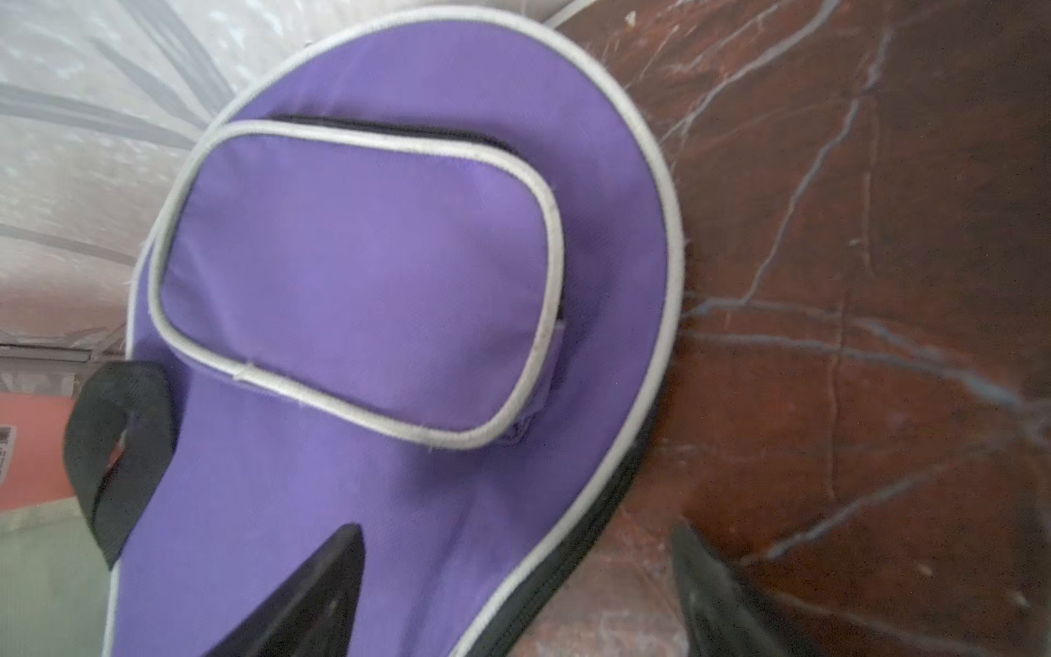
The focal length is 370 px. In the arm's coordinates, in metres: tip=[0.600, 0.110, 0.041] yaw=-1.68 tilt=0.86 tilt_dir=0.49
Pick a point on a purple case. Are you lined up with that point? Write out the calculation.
Purple case: at (370, 273)
Where the gripper would land if lowered straight down: (525, 536)
Error right in the picture ≈ -0.038 m
Error up in the picture ≈ 0.067 m
Picture right, in the arm's axes = (cos(yaw), sin(yaw)) = (cos(-1.68), sin(-1.68)) = (-0.109, -0.994)
Picture up, in the arm's axes = (-sin(yaw), cos(yaw)) = (0.994, -0.109)
Move = error right × picture right + error up × picture up = -0.038 × (-0.109, -0.994) + 0.067 × (0.994, -0.109) = (0.071, 0.030) m
Goal = tip + move = (0.600, 0.110) + (0.071, 0.030) = (0.671, 0.140) m
Length of the move = √(0.071² + 0.030²) = 0.077 m
Lined up (within 0.02 m)? 0.077 ≥ 0.02, so no
